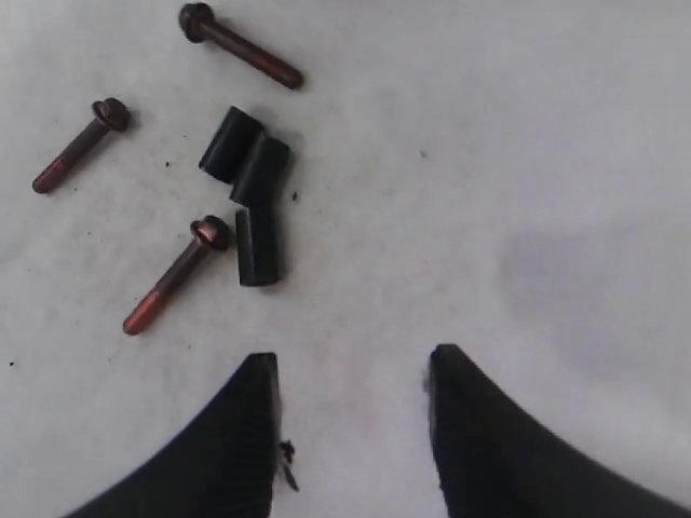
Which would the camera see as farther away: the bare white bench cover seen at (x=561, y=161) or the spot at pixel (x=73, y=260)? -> the spot at pixel (x=73, y=260)
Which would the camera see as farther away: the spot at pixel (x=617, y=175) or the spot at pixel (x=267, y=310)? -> the spot at pixel (x=267, y=310)
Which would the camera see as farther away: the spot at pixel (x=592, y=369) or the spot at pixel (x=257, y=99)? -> the spot at pixel (x=257, y=99)
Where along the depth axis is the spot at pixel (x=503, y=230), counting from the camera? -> about 8.3 inches
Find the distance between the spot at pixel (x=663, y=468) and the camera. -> about 7.4 inches
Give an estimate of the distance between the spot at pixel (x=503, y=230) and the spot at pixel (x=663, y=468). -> about 3.9 inches
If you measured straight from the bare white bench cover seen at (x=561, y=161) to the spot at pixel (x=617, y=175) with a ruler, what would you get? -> about 0.8 inches
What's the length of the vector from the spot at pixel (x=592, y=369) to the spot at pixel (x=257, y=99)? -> about 7.1 inches
